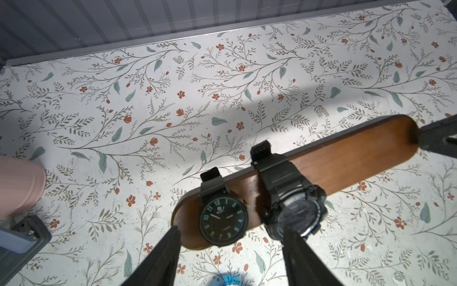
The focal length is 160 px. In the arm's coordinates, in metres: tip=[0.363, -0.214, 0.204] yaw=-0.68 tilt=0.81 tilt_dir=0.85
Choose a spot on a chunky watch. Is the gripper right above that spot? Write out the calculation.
Chunky watch: pixel (222, 218)
Spot straight below the gripper: (226, 226)
Offset right in the picture ≈ -0.003 m
Offset up in the picture ≈ 0.005 m
Picture right, in the arm's axes = (cos(yaw), sin(yaw)) = (cos(-0.68), sin(-0.68)) = (0.778, -0.629)
Picture up, in the arm's axes = (-sin(yaw), cos(yaw)) = (0.629, 0.778)
Move = offset right × picture right + offset up × picture up = -0.003 × (0.778, -0.629) + 0.005 × (0.629, 0.778) = (0.001, 0.006) m
New position = tip + move = (0.363, -0.214) + (0.001, 0.006) = (0.364, -0.208) m
Length of the move = √(0.001² + 0.006²) = 0.006 m
Lined up (within 0.02 m)? 0.006 < 0.02, so yes
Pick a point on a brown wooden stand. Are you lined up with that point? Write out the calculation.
Brown wooden stand: pixel (341, 159)
Spot straight below the gripper: (226, 226)
Offset right in the picture ≈ 0.102 m
Offset up in the picture ≈ 0.050 m
Picture right, in the arm's axes = (cos(yaw), sin(yaw)) = (cos(-0.68), sin(-0.68)) = (0.778, -0.629)
Picture up, in the arm's axes = (-sin(yaw), cos(yaw)) = (0.629, 0.778)
Move = offset right × picture right + offset up × picture up = 0.102 × (0.778, -0.629) + 0.050 × (0.629, 0.778) = (0.111, -0.025) m
New position = tip + move = (0.363, -0.214) + (0.111, -0.025) = (0.474, -0.239) m
Length of the move = √(0.111² + (-0.025)²) = 0.114 m
Lined up (within 0.02 m)? 0.114 ≥ 0.02, so no
